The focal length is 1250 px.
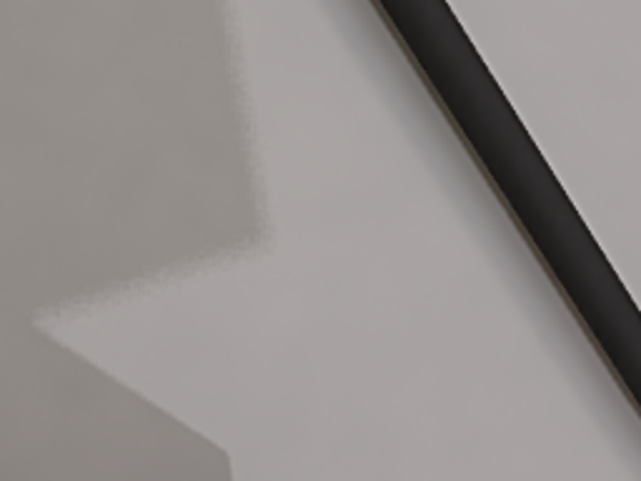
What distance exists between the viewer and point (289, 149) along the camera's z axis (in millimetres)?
120

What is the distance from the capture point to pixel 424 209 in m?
0.125

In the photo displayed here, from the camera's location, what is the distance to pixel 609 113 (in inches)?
5.07

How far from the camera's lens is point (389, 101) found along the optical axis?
12.2cm

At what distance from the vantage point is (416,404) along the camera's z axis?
0.130 metres
